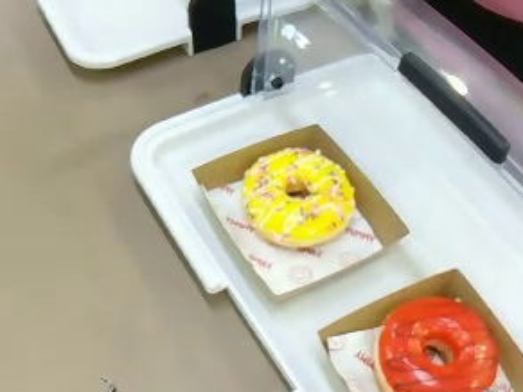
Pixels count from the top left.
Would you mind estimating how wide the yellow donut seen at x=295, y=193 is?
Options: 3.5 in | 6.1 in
3.5 in
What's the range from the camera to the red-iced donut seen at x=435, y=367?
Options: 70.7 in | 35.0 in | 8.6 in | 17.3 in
17.3 in
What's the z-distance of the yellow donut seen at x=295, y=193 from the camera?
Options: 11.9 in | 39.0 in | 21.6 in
21.6 in
